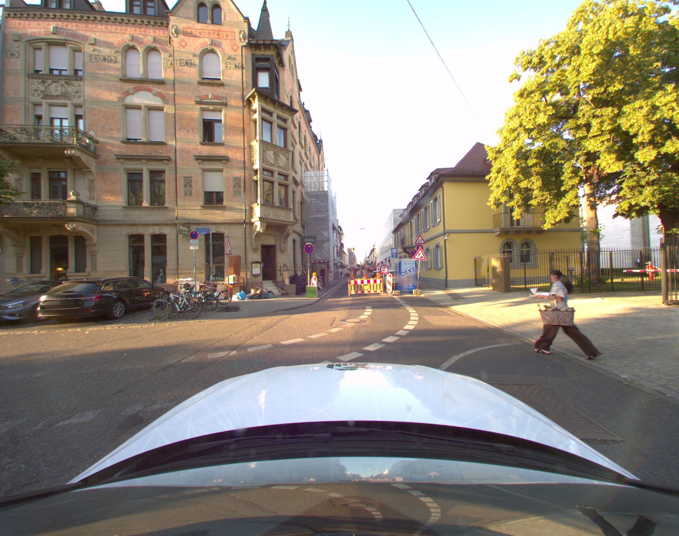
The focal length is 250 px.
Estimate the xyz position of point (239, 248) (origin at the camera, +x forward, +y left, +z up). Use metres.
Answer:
(15.19, 6.29, 1.07)

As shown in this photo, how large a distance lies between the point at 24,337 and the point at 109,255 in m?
9.55

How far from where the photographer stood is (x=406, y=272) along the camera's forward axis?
16887 mm

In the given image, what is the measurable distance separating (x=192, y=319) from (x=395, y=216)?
136 ft

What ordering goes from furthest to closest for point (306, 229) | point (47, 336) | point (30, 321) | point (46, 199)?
point (306, 229) > point (46, 199) > point (30, 321) > point (47, 336)

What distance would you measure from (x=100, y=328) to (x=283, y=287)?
9.62 metres

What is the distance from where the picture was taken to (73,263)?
1433 cm

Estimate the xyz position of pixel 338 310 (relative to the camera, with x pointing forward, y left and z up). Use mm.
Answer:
(9831, 243, -1671)

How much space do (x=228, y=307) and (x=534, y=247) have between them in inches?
826

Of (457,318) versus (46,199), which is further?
(46,199)

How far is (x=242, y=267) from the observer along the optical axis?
1519 centimetres

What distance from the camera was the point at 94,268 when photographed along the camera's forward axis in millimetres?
14430

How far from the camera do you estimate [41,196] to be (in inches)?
617

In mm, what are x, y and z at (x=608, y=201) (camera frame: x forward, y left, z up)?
(15719, -16333, 3967)

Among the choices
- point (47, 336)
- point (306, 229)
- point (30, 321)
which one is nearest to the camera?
point (47, 336)

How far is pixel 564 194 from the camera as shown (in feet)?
45.3

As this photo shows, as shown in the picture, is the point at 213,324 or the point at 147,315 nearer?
the point at 213,324

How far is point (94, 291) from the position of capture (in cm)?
841

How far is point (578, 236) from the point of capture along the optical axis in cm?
1929

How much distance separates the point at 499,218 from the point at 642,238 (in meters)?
45.6

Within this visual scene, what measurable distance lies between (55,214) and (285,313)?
14028mm

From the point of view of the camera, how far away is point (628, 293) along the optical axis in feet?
37.6

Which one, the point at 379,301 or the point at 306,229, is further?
the point at 306,229
